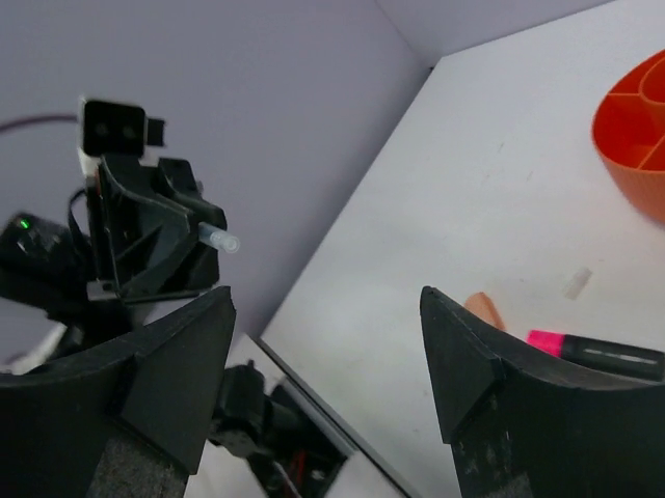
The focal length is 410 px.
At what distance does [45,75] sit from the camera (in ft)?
1.920

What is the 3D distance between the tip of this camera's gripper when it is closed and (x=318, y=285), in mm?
574

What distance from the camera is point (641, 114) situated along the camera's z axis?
1.160 ft

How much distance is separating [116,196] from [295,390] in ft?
1.362

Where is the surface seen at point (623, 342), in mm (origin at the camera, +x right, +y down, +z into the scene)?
(234, 81, 335)

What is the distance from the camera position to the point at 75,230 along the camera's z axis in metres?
0.311

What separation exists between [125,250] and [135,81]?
0.512 m

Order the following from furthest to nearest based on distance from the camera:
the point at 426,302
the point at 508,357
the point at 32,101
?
the point at 32,101 > the point at 426,302 > the point at 508,357

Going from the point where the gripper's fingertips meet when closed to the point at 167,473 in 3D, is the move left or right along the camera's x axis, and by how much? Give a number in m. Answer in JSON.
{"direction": "left", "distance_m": 0.035}

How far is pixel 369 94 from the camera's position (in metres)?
0.867

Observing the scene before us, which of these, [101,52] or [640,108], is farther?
[101,52]

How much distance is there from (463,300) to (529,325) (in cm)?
8.7

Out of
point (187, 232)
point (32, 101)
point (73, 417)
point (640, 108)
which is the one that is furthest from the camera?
point (32, 101)

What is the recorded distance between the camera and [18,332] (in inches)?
25.01

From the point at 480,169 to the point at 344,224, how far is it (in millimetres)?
281

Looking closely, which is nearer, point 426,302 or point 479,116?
point 426,302

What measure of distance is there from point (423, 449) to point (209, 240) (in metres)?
0.326

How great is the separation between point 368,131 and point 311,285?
0.365 metres

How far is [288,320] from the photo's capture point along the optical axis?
2.390 ft

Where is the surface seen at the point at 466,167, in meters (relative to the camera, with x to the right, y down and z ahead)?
(0.187, -0.118, 0.612)

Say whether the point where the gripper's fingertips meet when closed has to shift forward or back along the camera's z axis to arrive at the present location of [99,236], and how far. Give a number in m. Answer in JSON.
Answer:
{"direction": "forward", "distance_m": 0.116}

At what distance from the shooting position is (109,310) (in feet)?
1.086

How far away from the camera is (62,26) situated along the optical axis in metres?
0.588

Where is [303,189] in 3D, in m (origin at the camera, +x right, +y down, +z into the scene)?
(-0.075, -0.113, 0.817)

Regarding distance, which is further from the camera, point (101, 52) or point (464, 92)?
point (464, 92)

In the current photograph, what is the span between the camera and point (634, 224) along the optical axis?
383 mm

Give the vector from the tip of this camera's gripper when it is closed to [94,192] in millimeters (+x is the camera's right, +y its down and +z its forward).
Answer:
(-163, -56, 127)
